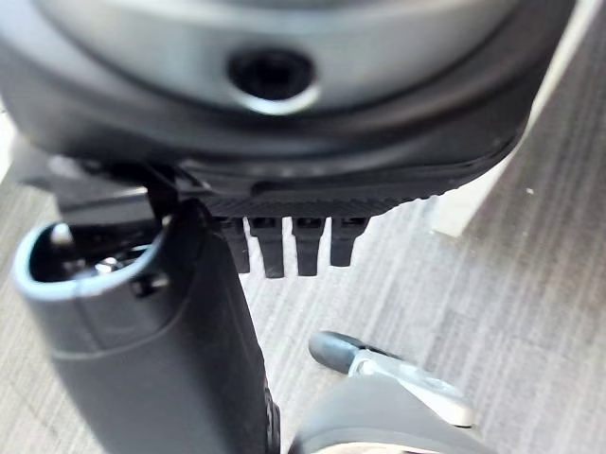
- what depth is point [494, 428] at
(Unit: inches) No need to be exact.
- around 20in
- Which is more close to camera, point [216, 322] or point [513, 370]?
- point [216, 322]
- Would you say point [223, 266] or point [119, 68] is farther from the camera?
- point [223, 266]
